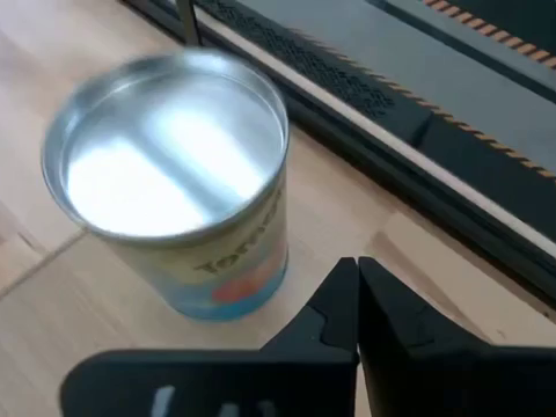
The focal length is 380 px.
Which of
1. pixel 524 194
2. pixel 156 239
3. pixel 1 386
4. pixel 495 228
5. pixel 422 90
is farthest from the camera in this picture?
pixel 422 90

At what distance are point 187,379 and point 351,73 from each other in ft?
2.507

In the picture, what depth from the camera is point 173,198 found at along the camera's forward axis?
0.107 metres

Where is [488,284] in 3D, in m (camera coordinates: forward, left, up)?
(0.226, -0.134, -0.048)

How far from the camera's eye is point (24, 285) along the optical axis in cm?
19.2

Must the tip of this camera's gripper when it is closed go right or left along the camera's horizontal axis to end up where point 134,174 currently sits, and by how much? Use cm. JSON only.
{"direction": "left", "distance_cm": 6.2}

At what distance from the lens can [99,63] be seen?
0.336 meters

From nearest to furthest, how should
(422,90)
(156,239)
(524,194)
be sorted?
(156,239), (524,194), (422,90)

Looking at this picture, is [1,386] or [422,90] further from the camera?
[422,90]

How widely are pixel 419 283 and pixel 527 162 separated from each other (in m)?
1.291

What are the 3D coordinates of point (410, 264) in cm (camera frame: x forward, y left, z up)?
(23.5, -8.6, -3.6)

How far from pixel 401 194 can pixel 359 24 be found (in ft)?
5.277

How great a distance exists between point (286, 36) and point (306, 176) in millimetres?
619

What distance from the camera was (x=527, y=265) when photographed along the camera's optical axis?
222 mm

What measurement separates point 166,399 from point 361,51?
5.541ft

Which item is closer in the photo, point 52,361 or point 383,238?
point 52,361

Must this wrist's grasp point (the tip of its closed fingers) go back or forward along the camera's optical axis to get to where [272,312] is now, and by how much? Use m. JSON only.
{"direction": "forward", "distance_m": 0.077}

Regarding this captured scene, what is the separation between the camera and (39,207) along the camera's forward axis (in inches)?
10.50

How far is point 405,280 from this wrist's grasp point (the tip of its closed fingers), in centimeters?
13.7

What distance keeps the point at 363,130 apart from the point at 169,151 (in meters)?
0.187

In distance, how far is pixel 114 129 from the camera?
11.8 cm

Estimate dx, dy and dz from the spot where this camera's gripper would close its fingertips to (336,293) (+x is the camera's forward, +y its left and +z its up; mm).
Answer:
(-28, 10, 1)

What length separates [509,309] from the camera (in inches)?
8.55

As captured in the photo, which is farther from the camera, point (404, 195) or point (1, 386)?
point (404, 195)

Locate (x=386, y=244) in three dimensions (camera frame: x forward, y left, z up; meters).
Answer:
(0.242, -0.072, -0.024)

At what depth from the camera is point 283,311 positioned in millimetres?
186

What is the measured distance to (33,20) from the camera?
367 mm
